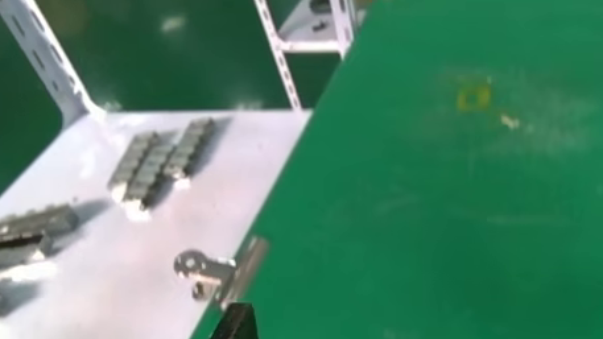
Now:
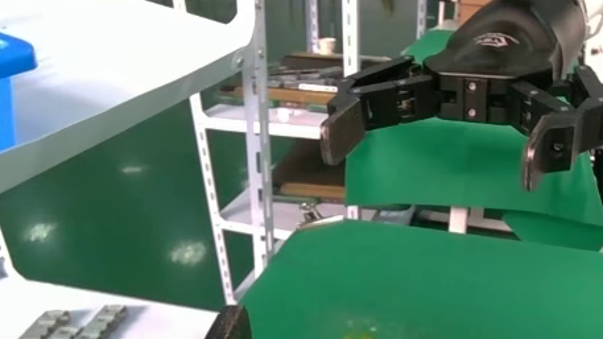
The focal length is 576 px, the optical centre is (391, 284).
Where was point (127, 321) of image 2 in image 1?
[216, 133]
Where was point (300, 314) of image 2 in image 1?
[403, 78]
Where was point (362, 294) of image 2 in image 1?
[467, 47]
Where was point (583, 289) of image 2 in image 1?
out of view
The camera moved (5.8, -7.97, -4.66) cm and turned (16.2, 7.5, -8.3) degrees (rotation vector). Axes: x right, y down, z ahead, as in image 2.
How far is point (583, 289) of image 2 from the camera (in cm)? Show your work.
Same point in image 1: out of view, so can't triangulate
Depth by eye ≈ 77.8 cm
